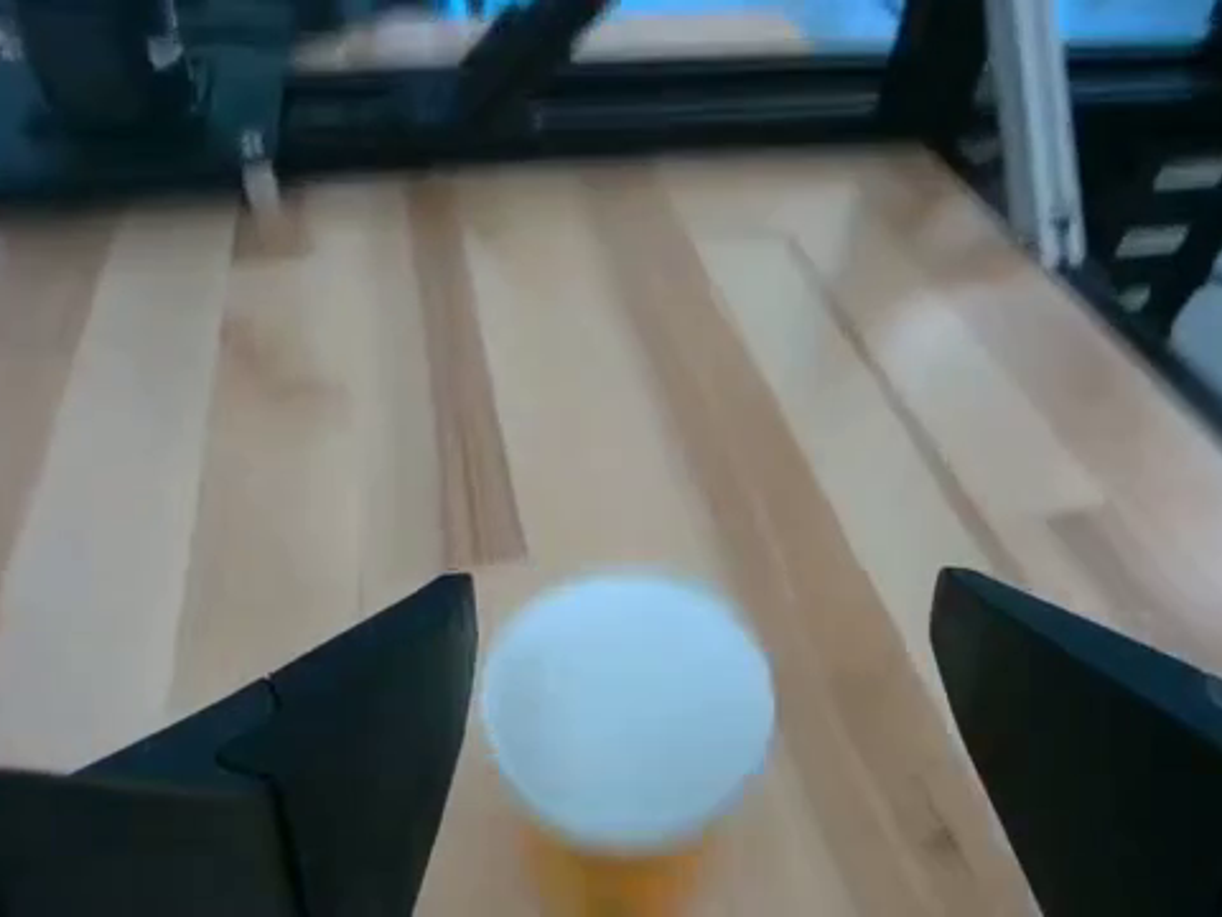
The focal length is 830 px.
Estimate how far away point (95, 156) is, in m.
0.311
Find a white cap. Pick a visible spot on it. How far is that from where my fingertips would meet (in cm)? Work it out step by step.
Where the fingertips would meet: at (706, 611), depth ≈ 11.0 cm
White cap: at (630, 689), depth ≈ 12.5 cm
Ahead = object depth − fingertip depth = 12.5 − 11.0 = 1.5 cm
Right of the fingertips ≈ -1.0 cm
Down from the fingertips ≈ 1.4 cm
Distance = √(ahead² + right² + down²) = √(1.5² + (-1.0)² + 1.4²) = 2.3 cm
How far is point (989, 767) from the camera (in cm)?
9.3
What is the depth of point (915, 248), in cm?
34.6
